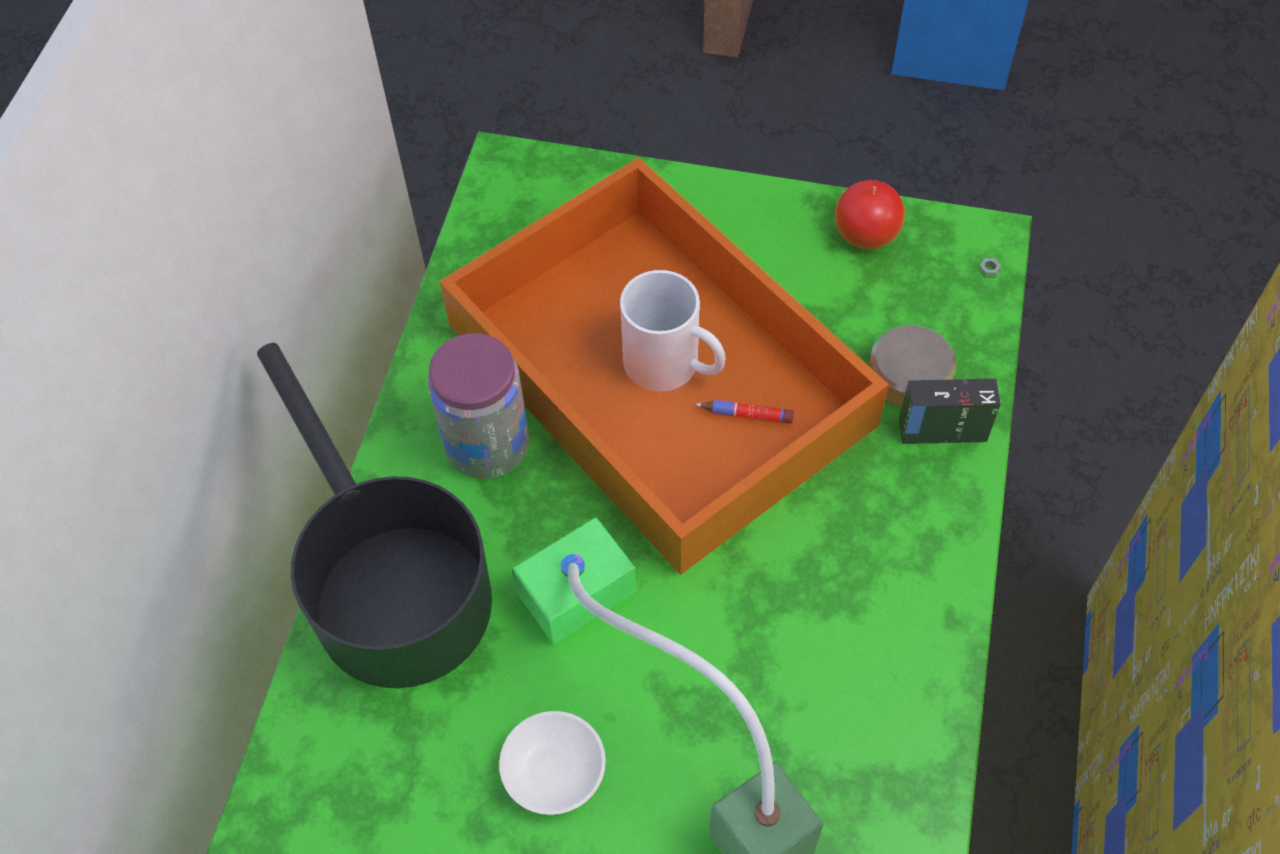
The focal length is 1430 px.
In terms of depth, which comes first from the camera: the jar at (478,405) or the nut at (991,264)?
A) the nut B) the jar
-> B
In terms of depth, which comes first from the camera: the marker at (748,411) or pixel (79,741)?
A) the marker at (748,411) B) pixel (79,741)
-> B
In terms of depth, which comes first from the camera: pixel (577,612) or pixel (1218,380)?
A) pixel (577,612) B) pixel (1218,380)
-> A
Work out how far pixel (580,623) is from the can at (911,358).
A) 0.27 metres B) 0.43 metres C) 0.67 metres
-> B
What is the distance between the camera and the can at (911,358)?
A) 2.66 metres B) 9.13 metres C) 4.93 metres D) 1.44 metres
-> D
